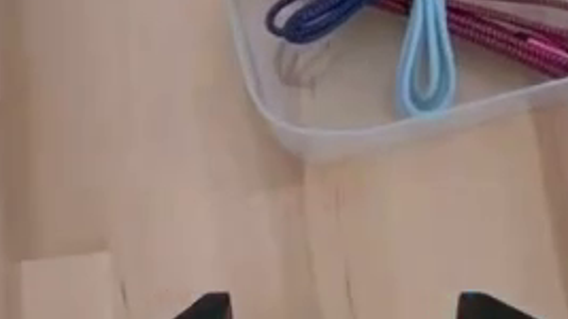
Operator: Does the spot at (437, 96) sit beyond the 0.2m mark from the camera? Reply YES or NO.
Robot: YES
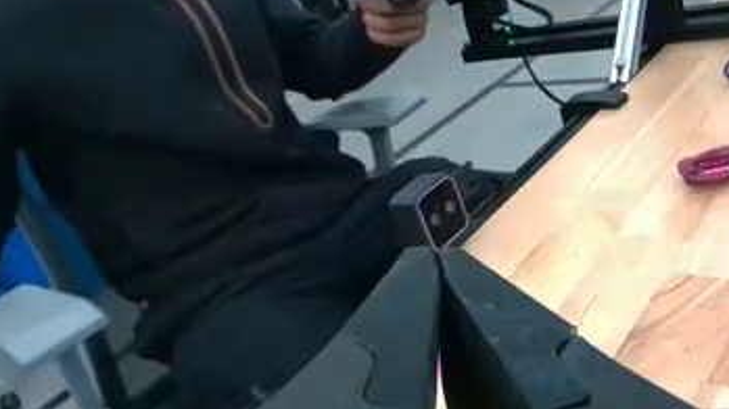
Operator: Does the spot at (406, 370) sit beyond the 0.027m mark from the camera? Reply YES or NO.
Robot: YES
